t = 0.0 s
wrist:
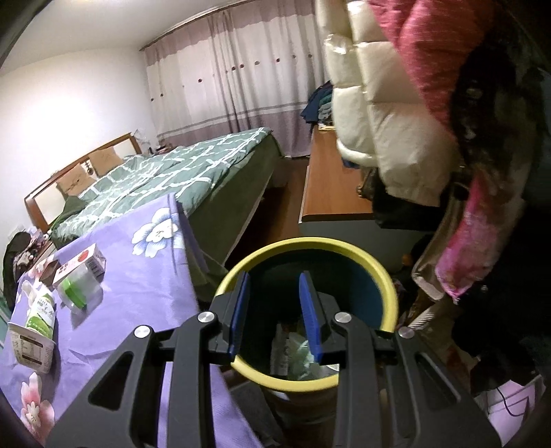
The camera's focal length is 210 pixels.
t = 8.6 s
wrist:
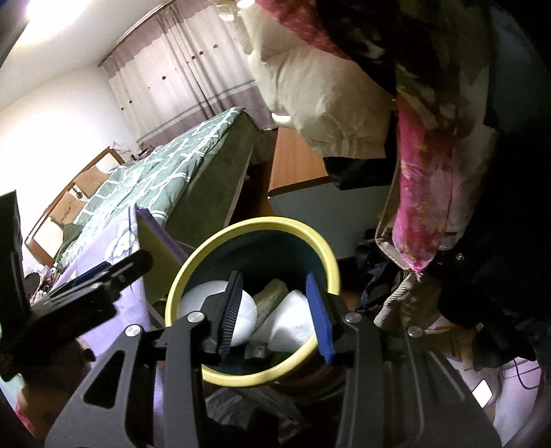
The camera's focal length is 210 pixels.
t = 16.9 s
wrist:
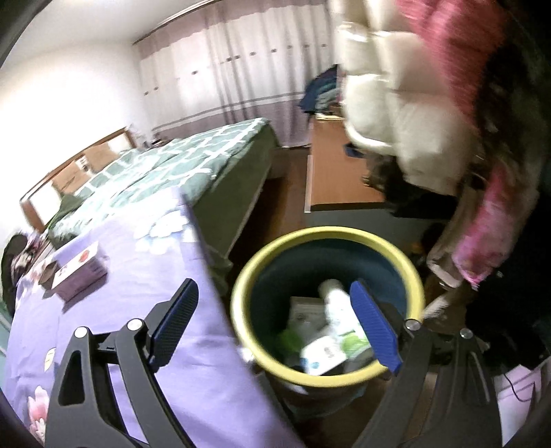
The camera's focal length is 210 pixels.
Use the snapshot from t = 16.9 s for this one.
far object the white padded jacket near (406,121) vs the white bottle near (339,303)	the white bottle
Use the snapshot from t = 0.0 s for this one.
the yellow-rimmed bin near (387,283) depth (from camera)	9.3 in
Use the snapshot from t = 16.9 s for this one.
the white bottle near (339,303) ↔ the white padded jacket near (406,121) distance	11.0 in
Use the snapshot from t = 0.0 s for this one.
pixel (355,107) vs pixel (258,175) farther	pixel (258,175)
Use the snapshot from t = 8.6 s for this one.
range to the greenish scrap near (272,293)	14.4 in
